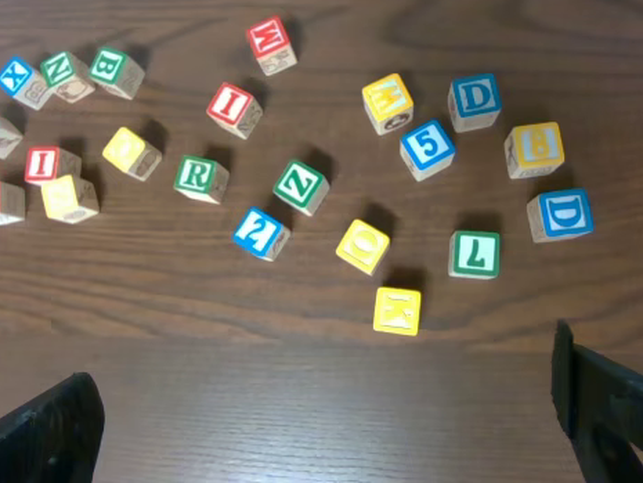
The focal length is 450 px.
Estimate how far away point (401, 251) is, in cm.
34.7
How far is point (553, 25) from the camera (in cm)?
35.5
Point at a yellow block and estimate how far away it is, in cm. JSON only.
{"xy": [397, 302], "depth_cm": 31.2}
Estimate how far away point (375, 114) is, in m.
0.34
